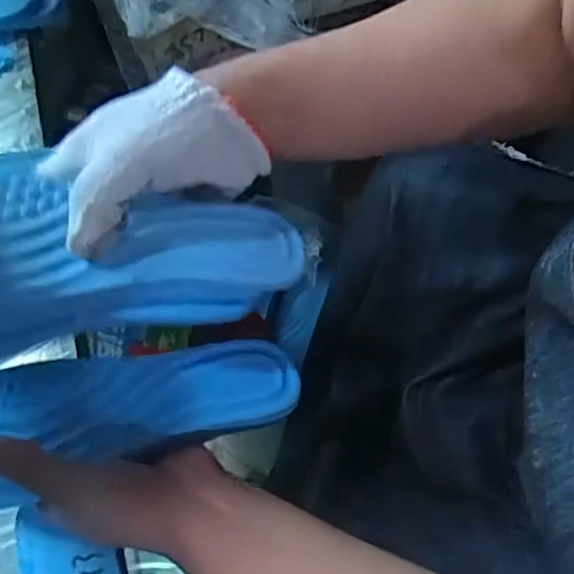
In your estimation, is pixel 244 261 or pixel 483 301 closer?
pixel 244 261

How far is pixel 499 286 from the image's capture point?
1.442ft

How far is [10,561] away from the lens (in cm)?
40.2

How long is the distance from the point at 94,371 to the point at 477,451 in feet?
0.903

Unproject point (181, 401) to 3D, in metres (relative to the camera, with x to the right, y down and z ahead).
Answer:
(-0.063, 0.073, 0.357)

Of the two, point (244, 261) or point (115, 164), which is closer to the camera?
point (115, 164)

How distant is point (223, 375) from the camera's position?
14.72 inches

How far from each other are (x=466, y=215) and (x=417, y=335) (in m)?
0.108

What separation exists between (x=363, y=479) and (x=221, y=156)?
0.263 meters

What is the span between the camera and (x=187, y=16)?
548 millimetres

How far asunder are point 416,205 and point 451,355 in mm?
128

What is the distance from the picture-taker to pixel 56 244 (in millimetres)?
320

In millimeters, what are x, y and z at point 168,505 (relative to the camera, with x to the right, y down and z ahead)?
(-62, 117, 301)

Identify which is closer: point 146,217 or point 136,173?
point 136,173

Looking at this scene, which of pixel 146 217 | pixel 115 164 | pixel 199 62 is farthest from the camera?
pixel 199 62

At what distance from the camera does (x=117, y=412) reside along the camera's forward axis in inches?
13.82

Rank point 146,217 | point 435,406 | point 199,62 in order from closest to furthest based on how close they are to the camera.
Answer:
point 146,217, point 435,406, point 199,62

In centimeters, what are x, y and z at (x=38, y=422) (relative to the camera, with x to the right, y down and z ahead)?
(-14.2, 8.1, 34.7)

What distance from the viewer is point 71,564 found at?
38.4 centimetres

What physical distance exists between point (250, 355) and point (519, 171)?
28.2 centimetres

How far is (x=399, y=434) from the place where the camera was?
0.444 meters

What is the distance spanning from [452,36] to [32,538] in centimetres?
42.0

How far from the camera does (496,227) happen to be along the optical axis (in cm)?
44.3
